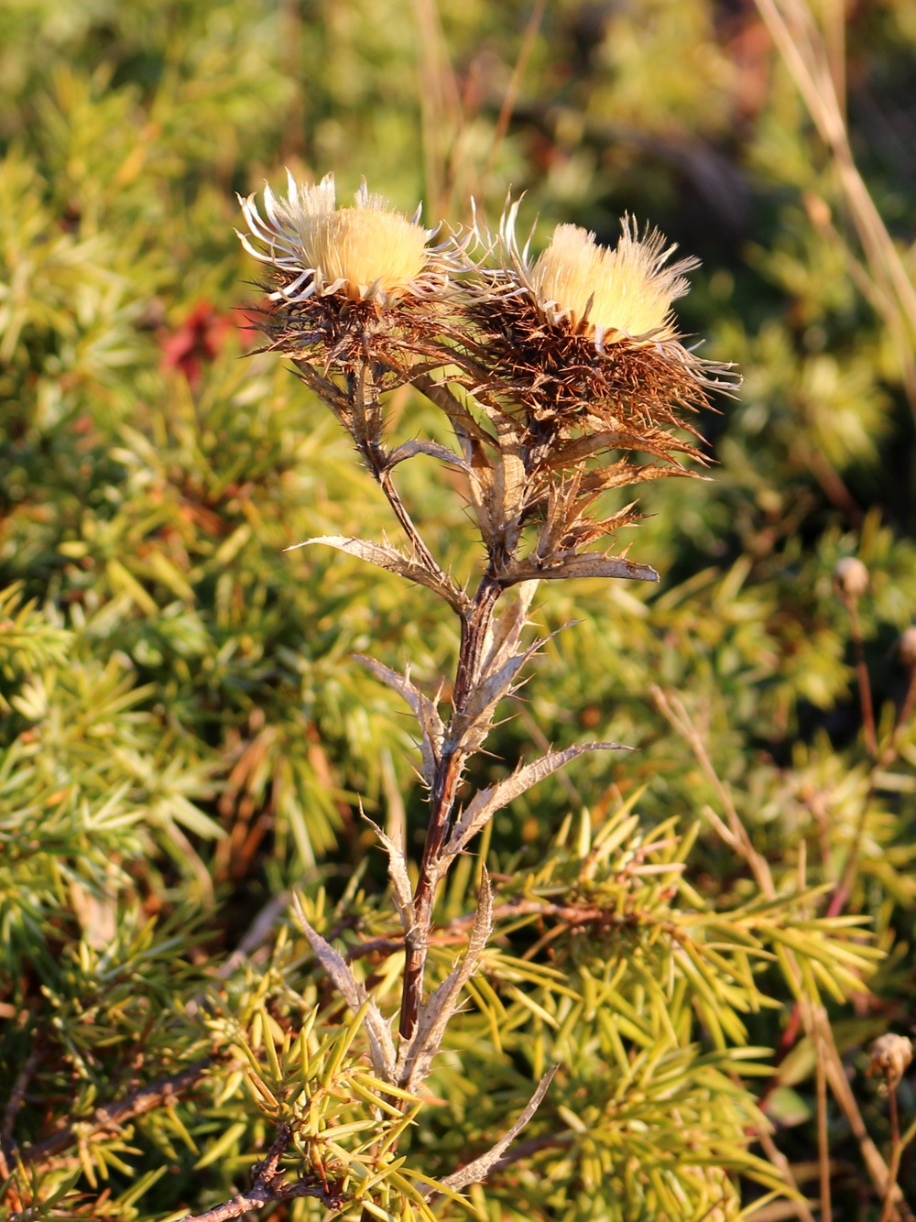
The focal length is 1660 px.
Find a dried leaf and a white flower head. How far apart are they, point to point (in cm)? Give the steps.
Dried leaf: pixel (447, 996), depth: about 18.8 cm
White flower head: pixel (341, 245), depth: about 17.1 cm
Gap in the image plane: about 8.2 cm
Depth gap = 18.8 - 17.1 = 1.7 cm
Distance = sqrt(gap in the image plane^2 + depth gap^2) = sqrt(8.2^2 + 1.7^2) = 8.4 cm
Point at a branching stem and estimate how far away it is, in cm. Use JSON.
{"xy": [443, 800], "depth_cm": 18.6}
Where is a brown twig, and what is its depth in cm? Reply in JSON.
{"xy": [117, 1113], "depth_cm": 21.1}
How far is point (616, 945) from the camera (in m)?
0.218
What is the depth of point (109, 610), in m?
0.271
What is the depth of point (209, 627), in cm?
28.1
